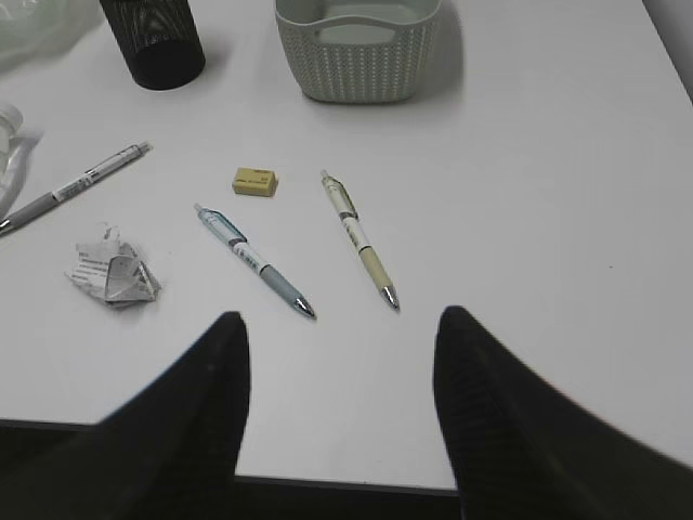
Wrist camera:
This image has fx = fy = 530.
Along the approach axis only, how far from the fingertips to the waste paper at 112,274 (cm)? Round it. Looks like 23 centimeters.
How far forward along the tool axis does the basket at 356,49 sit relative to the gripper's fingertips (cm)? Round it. The basket at 356,49: 38 centimeters.
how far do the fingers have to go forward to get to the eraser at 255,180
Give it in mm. Roughly 328 millimeters.
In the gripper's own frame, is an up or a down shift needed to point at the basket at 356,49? It's up.
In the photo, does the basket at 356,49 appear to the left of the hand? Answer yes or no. no
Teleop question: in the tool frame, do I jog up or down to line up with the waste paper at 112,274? Go down.
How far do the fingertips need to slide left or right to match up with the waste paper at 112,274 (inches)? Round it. 6 inches left, roughly.
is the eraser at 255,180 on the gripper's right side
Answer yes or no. no
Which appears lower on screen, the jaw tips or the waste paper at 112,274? In the picture, the jaw tips appear lower than the waste paper at 112,274.
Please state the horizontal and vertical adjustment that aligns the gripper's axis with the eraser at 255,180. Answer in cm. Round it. The gripper should go 7 centimeters left and 6 centimeters down.
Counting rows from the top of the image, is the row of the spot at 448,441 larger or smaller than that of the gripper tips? The row number is larger for the spot at 448,441.
